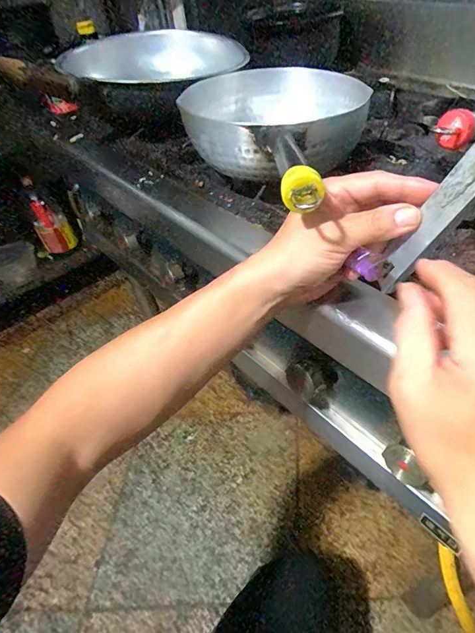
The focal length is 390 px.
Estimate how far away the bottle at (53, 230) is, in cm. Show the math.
Edges: (35, 198), (65, 254)
True size: about 20.8 cm
Size in pixels = sqrt((65 - 35)^2 + (254 - 198)^2) = 64 px
Distance = focal length * true size / size in pixels = 390 * 20.8 / 64 = 126.8 cm
